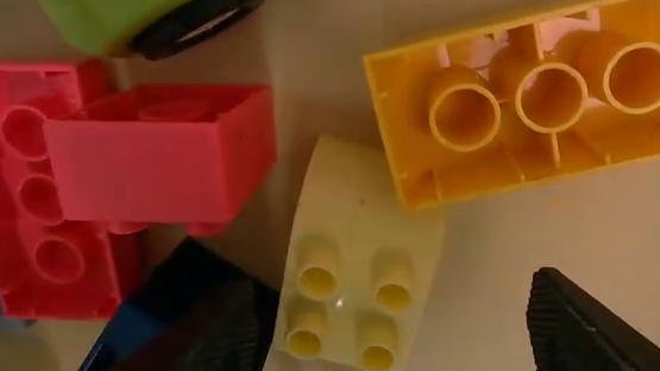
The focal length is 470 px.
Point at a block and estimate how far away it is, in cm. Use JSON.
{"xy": [511, 102], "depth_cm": 9.0}
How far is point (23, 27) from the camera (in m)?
0.112
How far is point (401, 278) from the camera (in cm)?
9.7
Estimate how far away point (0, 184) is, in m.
0.109
